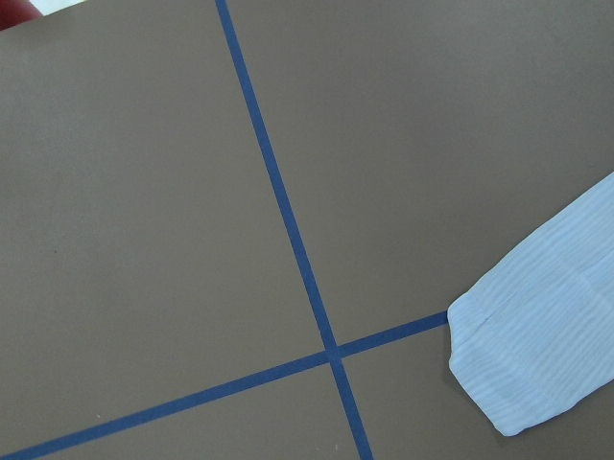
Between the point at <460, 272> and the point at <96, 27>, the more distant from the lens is the point at <96, 27>.
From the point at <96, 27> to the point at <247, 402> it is 37.9 centimetres.
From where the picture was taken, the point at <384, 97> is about 39.6 centimetres away.
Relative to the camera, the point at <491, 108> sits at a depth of 38.6 centimetres.
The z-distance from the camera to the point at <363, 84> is 40.0 centimetres.
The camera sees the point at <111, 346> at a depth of 37.4 centimetres.
